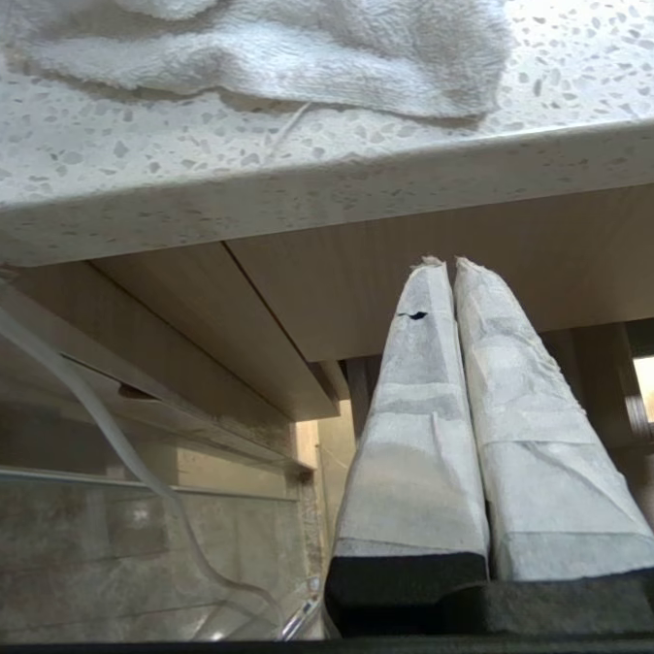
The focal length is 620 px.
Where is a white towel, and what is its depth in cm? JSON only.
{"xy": [371, 31], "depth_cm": 15.0}
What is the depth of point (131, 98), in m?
0.157
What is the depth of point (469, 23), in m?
0.143
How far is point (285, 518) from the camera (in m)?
0.750
